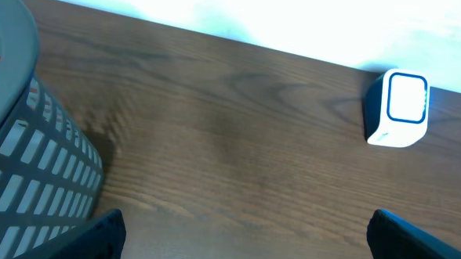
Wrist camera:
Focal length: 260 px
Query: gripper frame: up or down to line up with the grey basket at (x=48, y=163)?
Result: down
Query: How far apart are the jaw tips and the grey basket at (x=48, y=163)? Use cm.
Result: 21.9
